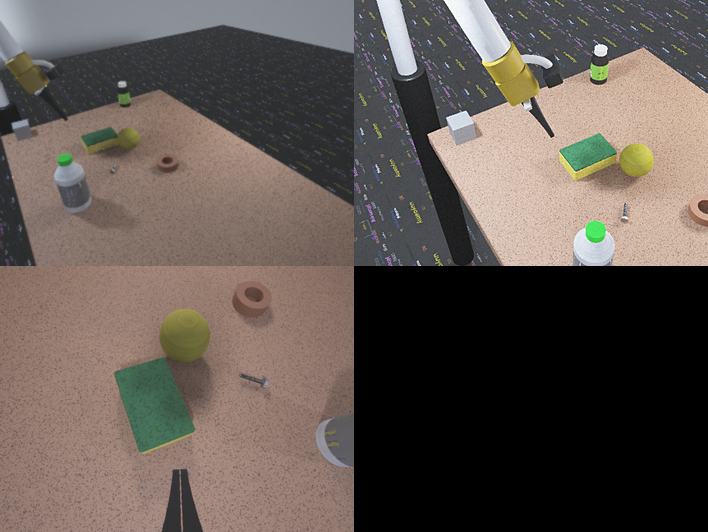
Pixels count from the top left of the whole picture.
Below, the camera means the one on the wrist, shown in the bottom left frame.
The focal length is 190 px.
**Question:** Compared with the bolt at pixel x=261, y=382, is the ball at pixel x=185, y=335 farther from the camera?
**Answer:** no

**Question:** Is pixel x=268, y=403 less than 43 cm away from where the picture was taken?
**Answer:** yes

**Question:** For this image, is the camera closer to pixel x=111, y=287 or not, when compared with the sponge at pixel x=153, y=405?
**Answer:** no

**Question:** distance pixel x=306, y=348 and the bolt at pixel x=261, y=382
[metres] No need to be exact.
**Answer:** 0.11

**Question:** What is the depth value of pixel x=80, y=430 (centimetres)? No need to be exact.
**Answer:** 23

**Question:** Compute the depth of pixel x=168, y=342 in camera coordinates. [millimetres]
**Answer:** 226

